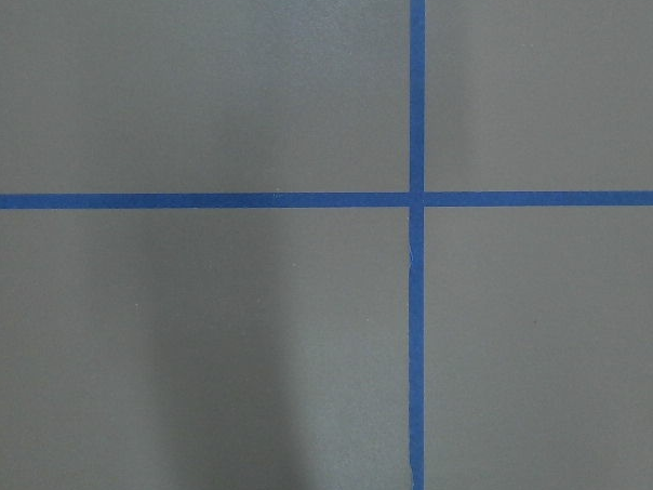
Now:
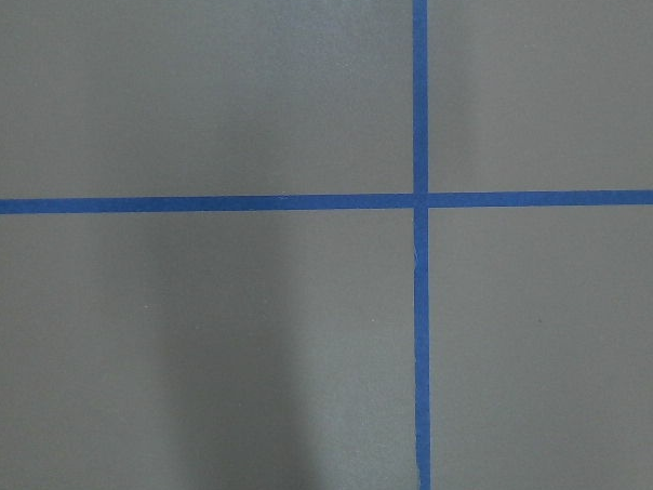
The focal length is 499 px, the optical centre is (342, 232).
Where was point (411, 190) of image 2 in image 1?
[407, 189]
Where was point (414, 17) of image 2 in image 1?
[412, 14]
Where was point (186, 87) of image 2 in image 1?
[180, 82]
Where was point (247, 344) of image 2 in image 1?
[239, 343]
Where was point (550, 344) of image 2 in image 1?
[546, 345]
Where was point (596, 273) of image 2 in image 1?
[592, 274]
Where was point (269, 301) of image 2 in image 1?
[263, 299]
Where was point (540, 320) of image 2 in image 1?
[535, 321]
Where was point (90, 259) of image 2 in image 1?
[80, 255]
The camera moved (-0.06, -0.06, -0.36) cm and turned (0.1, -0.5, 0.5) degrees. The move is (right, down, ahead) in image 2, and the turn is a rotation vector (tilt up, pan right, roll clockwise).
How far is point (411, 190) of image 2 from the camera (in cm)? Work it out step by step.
Match in image 1: (407, 189)
Lens distortion: small
With the camera's turn undone = (407, 189) rotated by (-0.1, 0.5, -0.5) degrees = (411, 189)
Parallax in y = 189 − 190 = -1 px, too small to triangulate
Estimated depth ≈ 33.8 cm
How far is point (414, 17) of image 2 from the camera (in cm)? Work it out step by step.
Match in image 1: (412, 14)
Lens distortion: small
With the camera's turn undone = (412, 14) rotated by (-0.1, 0.5, -0.5) degrees = (414, 14)
Parallax in y = 14 − 17 = -3 px, too small to triangulate
Estimated depth ≈ 33.5 cm
